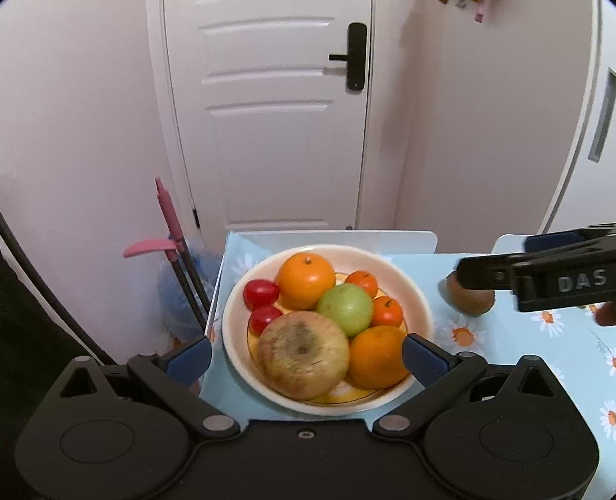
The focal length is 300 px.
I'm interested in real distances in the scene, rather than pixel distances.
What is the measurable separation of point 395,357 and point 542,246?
14.7cm

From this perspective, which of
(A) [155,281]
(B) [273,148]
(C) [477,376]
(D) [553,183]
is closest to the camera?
(C) [477,376]

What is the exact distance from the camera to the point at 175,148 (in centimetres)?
111.3

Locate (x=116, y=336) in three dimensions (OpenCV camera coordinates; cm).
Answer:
(-57.5, 24.8, 73.1)

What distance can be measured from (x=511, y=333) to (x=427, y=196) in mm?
824

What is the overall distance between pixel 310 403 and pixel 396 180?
3.988 feet

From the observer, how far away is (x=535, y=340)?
0.275 metres

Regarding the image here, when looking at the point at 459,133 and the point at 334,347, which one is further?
the point at 459,133

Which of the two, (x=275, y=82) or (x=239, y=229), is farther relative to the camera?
(x=239, y=229)

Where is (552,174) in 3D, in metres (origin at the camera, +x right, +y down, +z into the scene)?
(0.458, -0.153, 0.406)

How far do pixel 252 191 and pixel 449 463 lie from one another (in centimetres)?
131.0

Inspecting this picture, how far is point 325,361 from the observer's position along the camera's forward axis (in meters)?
0.206

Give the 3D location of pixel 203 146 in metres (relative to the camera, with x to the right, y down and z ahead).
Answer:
(-0.428, -0.434, 1.134)

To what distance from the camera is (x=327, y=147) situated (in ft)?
3.829

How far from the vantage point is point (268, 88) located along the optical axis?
39.47 inches

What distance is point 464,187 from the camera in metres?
0.756

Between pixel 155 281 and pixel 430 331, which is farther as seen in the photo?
pixel 155 281

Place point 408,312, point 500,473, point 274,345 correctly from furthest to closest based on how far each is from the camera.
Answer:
1. point 408,312
2. point 274,345
3. point 500,473

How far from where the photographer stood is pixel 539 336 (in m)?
0.279

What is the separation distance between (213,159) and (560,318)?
1.247 metres

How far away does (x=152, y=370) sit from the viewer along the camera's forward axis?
0.263 feet

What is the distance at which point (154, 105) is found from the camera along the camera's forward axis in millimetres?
954

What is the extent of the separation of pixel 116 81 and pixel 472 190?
3.609 ft
